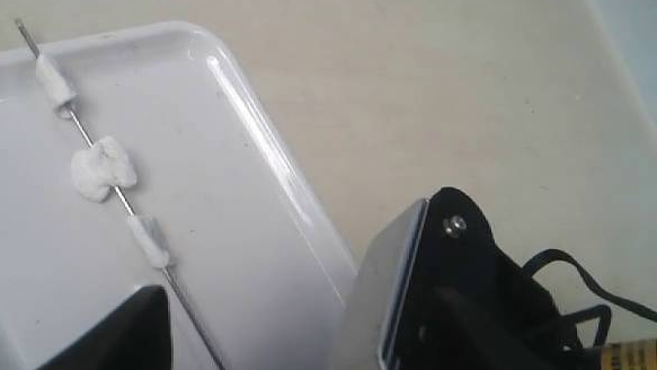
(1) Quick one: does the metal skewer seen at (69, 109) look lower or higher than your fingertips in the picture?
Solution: higher
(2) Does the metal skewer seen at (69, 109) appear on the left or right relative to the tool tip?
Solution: left
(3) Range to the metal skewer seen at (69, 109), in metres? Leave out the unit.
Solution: 0.262
